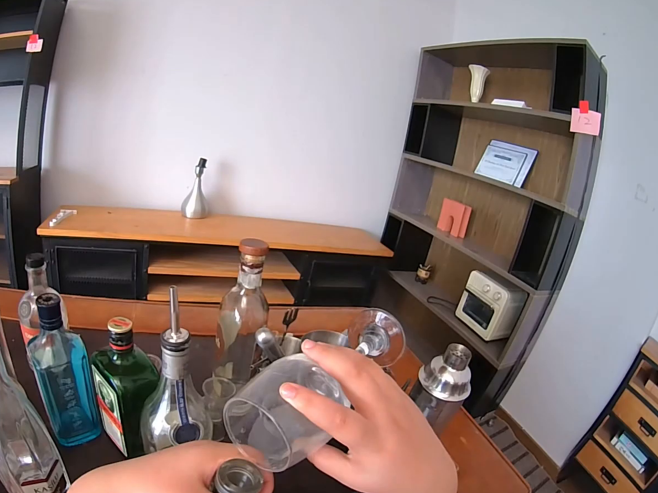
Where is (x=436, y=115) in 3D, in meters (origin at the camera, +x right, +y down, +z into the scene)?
(0.723, -0.842, 2.024)

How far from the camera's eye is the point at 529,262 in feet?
6.044

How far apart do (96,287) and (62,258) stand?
21.9 centimetres

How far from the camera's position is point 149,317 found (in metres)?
0.688

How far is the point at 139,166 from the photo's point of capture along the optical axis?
1533mm

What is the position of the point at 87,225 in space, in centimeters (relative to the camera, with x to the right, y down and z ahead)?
(-102.4, -10.2, 119.1)

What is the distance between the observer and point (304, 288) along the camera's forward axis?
1.793 metres

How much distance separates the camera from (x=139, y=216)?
1490 mm

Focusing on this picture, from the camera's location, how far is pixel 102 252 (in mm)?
1221

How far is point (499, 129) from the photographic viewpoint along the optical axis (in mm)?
1775

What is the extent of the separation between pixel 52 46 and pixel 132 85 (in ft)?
1.701

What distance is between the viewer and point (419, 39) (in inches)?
73.35

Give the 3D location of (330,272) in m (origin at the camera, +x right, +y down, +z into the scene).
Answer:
(0.010, 0.136, 1.801)

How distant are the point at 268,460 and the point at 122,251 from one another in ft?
4.411

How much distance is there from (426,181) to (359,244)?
2.659 feet

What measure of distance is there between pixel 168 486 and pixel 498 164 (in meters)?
2.041

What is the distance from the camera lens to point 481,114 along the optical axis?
5.989 ft

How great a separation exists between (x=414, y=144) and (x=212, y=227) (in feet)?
4.488
